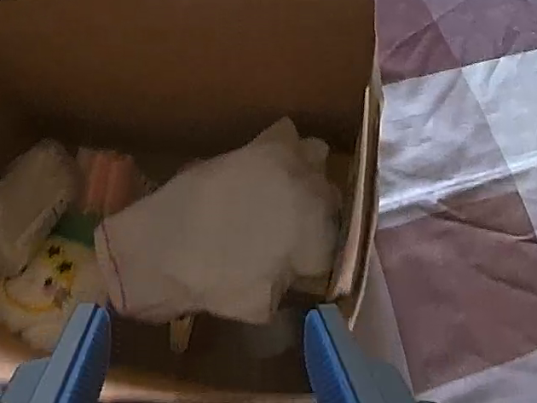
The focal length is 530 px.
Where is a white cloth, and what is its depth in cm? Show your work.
Position in the image: (245, 223)
Opposite edges: (189, 167), (268, 321)
Size in pixels = sqrt((268 - 189)^2 + (321 - 167)^2) = 173 px
Actual size: about 8.7 cm
Distance = focal length * actual size / size in pixels = 530 * 8.7 / 173 = 26.7 cm
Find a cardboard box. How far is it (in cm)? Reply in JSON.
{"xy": [170, 77], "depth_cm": 26.2}
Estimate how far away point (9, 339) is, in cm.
23.6
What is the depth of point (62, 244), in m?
0.280
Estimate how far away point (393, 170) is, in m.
0.325
